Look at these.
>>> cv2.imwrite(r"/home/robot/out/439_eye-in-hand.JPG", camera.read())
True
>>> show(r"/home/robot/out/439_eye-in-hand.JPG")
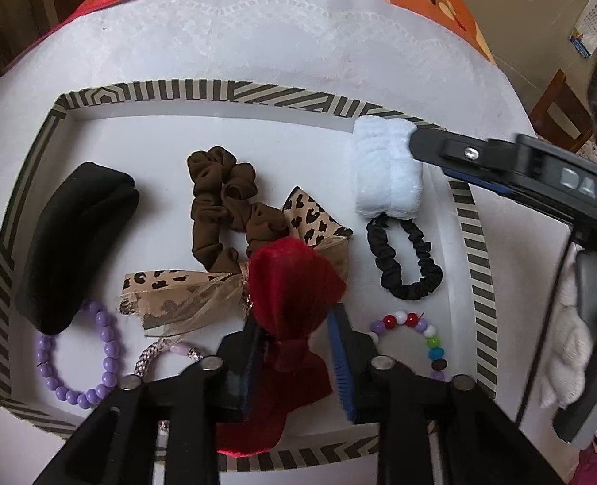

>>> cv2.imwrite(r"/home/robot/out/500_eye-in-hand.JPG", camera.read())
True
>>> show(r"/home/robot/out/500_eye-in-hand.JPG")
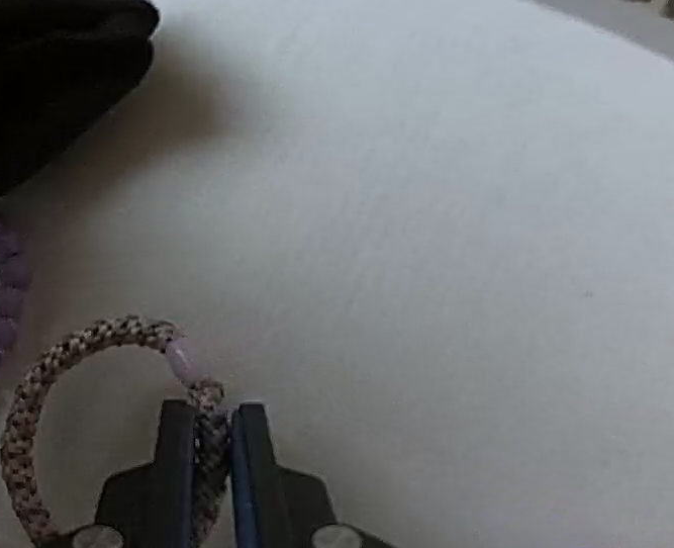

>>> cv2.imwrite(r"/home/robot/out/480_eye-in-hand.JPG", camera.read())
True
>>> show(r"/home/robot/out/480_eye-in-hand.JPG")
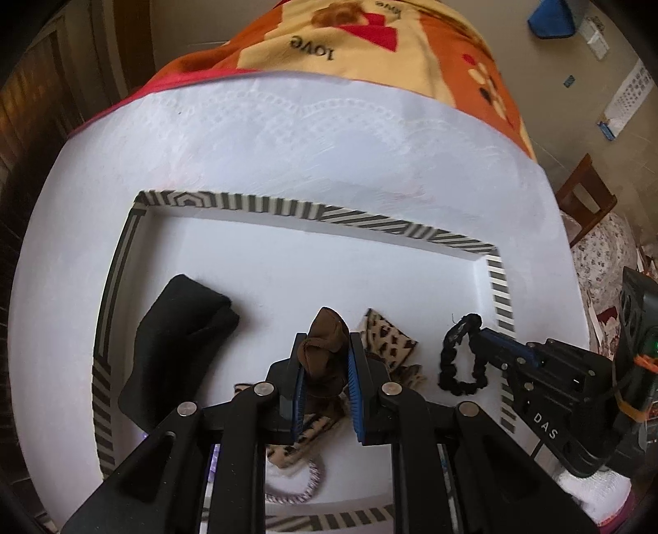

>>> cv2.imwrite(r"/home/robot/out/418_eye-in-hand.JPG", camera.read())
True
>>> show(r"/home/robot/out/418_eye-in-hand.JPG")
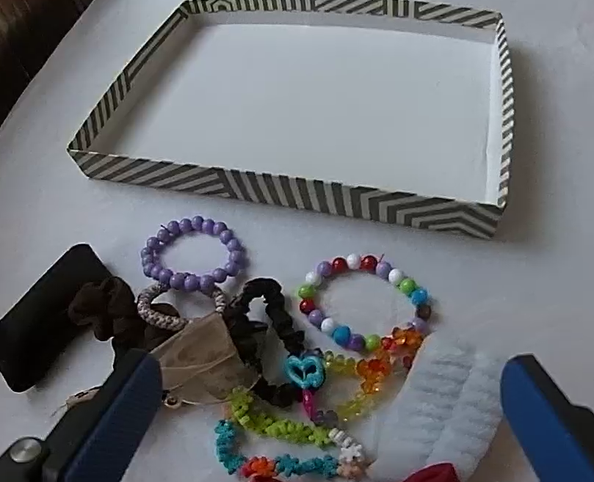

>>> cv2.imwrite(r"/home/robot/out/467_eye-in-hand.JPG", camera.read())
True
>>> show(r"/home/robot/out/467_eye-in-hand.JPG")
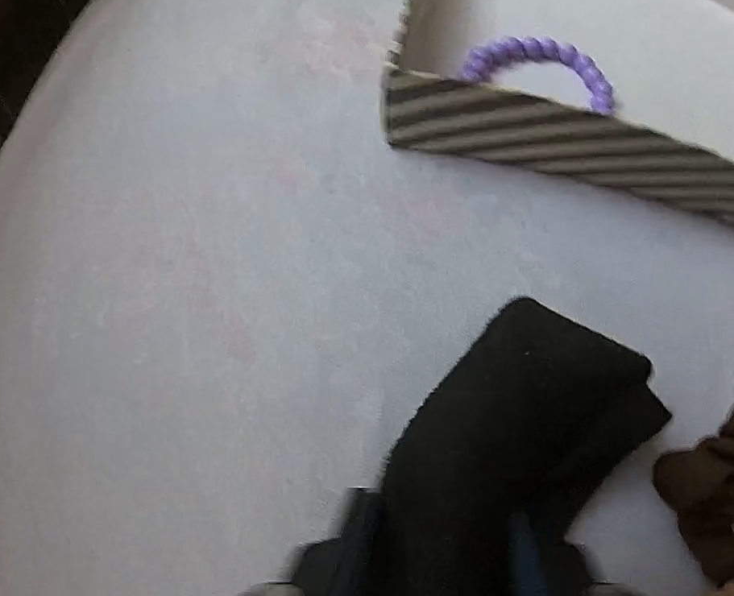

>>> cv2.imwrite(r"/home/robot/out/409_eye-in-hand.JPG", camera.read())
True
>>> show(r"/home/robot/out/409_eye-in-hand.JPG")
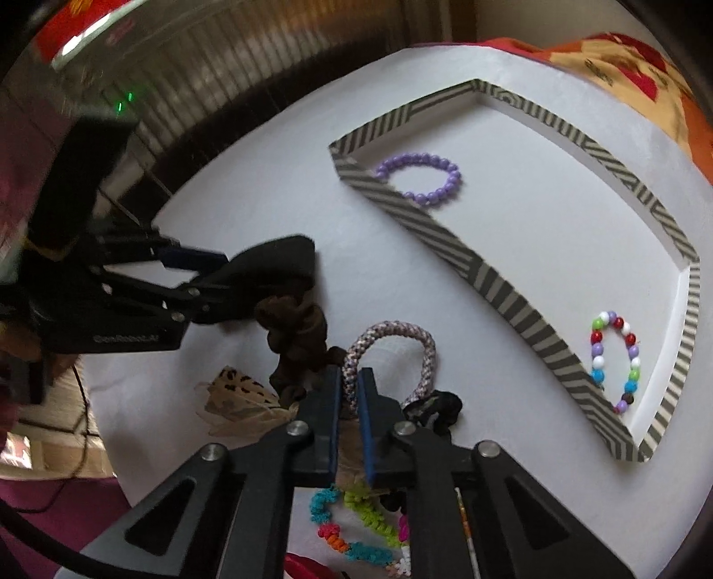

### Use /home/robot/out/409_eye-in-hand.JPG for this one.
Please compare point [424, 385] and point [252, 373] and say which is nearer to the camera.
Point [424, 385].

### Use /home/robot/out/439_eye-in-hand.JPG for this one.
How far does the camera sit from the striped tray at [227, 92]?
0.167 metres.

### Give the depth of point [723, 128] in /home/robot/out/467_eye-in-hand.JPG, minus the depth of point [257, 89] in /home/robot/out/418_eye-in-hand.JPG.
-0.188 metres.

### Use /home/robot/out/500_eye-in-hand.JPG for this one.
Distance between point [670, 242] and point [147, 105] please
0.160 metres.

